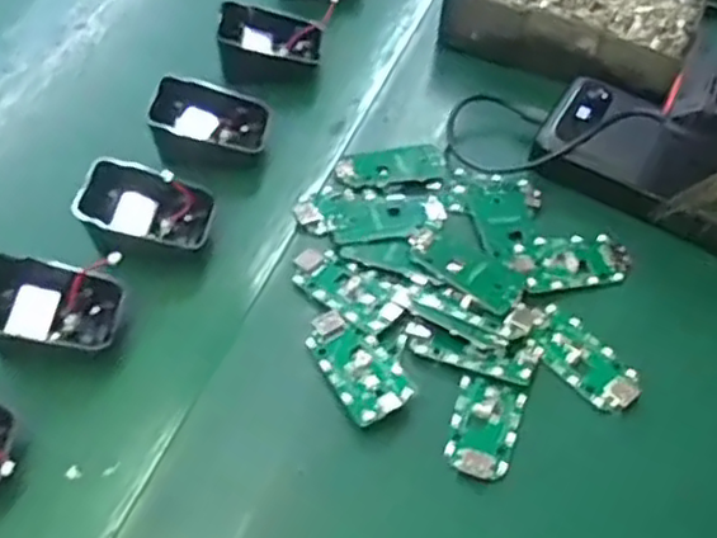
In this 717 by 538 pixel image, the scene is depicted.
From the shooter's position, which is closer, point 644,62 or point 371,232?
point 371,232

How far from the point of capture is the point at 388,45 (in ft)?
1.861

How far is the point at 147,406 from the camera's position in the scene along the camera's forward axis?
40.8 centimetres

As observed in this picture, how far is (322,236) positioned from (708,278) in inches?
8.33

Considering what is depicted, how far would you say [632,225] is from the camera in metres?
0.462

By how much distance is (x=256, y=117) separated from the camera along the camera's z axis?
49.1cm

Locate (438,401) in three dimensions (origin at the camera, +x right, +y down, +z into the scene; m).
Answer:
(0.039, 0.064, 0.394)

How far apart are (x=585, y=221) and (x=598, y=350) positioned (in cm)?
8.5

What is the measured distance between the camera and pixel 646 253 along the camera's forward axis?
1.485 feet

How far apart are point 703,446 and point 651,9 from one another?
0.950ft

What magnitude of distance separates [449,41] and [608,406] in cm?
27.4

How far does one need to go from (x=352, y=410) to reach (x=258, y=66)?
0.831 ft

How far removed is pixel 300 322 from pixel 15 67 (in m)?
0.299

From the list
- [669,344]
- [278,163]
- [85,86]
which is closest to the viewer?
[669,344]

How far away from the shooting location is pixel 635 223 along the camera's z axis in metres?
0.462

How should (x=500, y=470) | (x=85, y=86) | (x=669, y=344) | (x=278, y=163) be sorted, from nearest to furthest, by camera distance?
(x=500, y=470) < (x=669, y=344) < (x=278, y=163) < (x=85, y=86)

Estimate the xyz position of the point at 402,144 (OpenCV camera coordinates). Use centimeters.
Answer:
(2.8, -7.8, 50.7)

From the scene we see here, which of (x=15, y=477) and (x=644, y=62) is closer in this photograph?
(x=15, y=477)

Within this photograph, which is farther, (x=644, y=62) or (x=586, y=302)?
(x=644, y=62)

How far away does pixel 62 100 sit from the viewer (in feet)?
1.836

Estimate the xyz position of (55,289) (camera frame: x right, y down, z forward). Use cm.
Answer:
(-15.5, 1.1, 41.0)

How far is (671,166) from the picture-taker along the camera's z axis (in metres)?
0.433

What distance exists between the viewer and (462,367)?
399 mm
